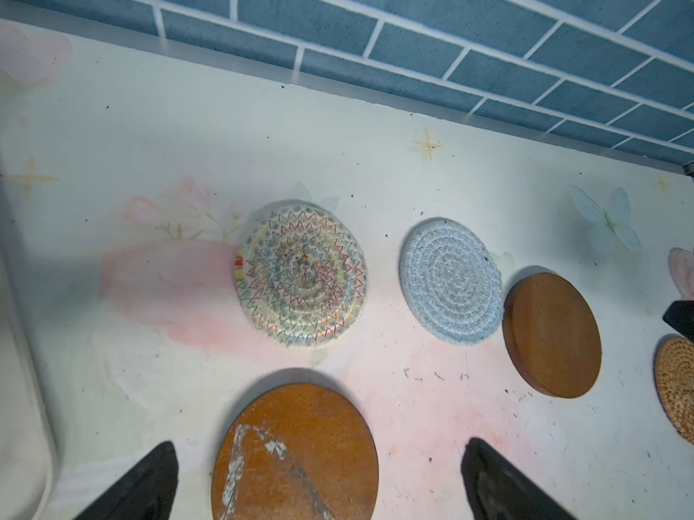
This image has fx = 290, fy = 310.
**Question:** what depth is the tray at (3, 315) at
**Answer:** The camera is 14.6 cm from the tray at (3, 315).

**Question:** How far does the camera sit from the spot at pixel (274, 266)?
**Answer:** Estimated at 21.5 cm.

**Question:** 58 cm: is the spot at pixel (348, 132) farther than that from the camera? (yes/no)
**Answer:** No.

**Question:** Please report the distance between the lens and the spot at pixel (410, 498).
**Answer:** Its depth is about 20.9 cm.

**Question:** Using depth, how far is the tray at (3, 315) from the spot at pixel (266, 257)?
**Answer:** Around 15.4 cm.

